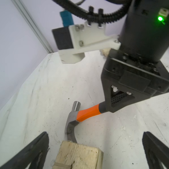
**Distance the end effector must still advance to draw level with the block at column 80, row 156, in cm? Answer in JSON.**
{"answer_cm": 3.3}

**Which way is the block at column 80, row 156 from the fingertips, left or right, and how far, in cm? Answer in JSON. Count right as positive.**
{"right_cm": -3.0}

